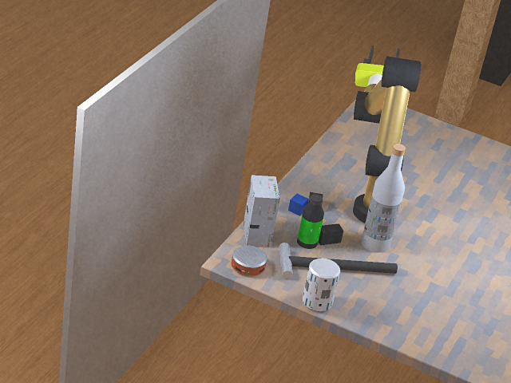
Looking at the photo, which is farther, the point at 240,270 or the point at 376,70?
the point at 376,70

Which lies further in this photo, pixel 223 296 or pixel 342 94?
pixel 342 94

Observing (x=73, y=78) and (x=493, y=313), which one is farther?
(x=73, y=78)

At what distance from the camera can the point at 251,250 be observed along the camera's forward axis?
10.281ft

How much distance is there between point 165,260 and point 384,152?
3.136 ft

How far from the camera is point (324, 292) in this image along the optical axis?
2998 mm

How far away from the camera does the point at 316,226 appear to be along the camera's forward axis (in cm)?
319.0

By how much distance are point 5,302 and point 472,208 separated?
5.213ft

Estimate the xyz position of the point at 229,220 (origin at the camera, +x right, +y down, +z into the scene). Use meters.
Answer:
(-0.089, 0.100, 4.356)

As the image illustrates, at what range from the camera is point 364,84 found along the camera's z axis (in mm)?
3587

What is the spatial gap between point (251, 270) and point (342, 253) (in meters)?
0.275

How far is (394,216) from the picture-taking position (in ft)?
10.493

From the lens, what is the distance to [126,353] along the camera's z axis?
3.914m

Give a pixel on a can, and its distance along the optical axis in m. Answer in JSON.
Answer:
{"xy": [321, 284], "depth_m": 2.984}

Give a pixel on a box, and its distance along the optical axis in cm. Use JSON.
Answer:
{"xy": [261, 211], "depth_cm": 314.1}

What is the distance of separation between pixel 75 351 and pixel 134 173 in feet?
1.734

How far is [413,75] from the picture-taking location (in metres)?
3.192

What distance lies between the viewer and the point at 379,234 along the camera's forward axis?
10.572 ft

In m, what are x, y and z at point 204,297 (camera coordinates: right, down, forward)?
(-0.174, 0.358, 4.311)
